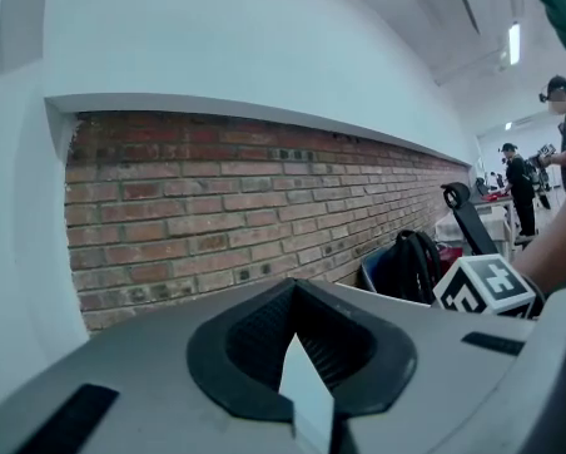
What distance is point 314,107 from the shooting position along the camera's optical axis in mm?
604

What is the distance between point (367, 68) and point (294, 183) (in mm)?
899

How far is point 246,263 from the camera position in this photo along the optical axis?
0.626 m

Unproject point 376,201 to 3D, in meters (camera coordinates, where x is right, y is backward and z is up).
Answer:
(0.529, -0.995, 0.133)

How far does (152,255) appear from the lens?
1.598ft

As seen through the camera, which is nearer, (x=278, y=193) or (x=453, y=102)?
(x=278, y=193)

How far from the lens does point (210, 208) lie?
0.571 metres

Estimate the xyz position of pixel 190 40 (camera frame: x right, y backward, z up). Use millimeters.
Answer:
(-294, -371, 547)

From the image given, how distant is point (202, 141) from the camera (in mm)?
549

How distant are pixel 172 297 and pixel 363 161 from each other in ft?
3.479

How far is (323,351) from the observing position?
0.091m

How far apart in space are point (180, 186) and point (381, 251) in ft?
3.019

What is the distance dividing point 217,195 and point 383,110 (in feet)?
3.282

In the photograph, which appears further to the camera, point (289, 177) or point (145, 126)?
point (289, 177)

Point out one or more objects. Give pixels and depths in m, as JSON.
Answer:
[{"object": "brick wall", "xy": [251, 198], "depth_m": 0.636}]

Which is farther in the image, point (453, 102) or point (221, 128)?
point (453, 102)

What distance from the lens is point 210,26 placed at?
0.395 meters

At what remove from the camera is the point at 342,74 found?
2.286 feet
